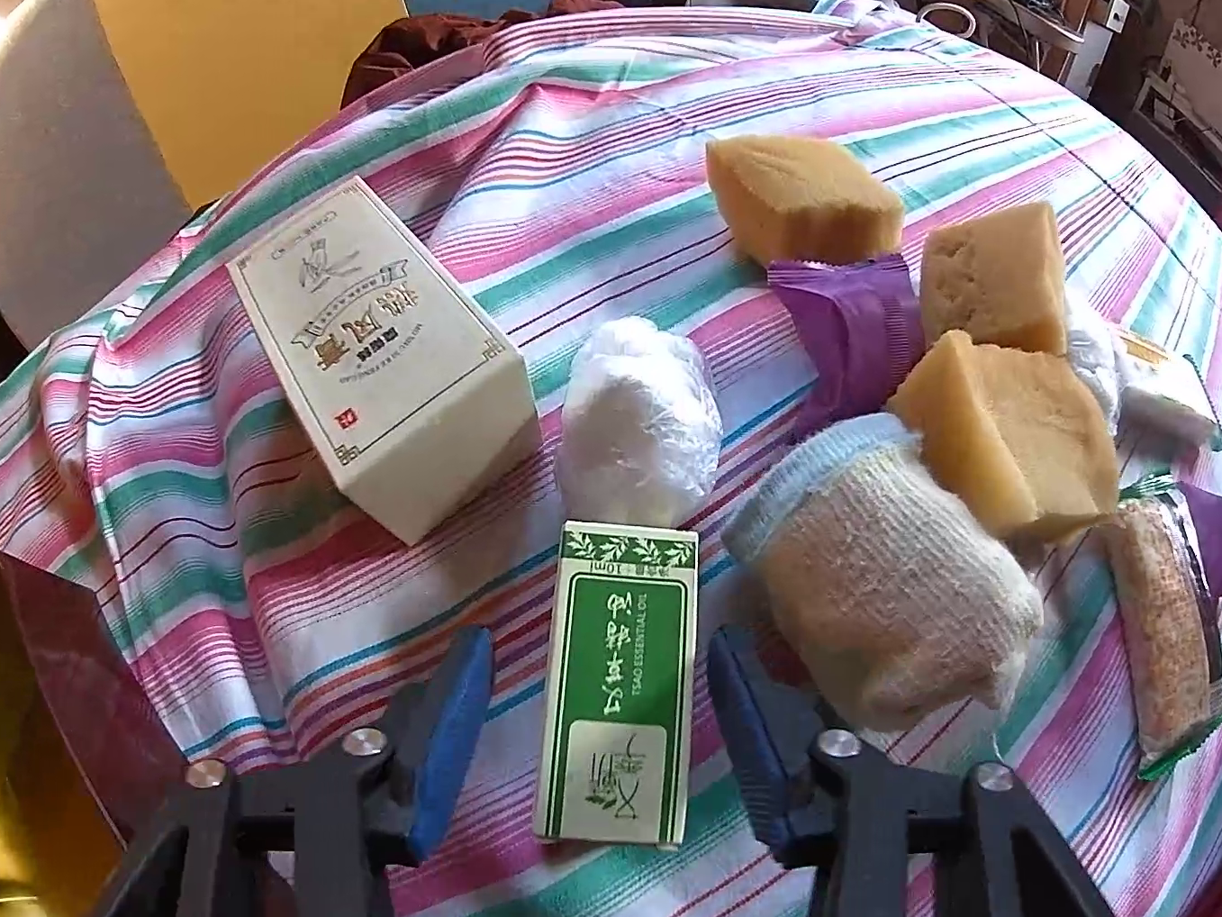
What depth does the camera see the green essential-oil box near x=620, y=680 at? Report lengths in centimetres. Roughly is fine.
I'd say 11 cm.

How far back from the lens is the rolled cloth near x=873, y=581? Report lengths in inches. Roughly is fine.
4 in or so.

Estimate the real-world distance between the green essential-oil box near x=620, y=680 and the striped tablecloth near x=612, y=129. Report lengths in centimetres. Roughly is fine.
Close to 26 cm.

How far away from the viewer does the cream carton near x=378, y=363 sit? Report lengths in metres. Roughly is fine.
It's about 0.12 m away.

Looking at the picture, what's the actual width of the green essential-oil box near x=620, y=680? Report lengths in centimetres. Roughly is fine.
3 cm, roughly.

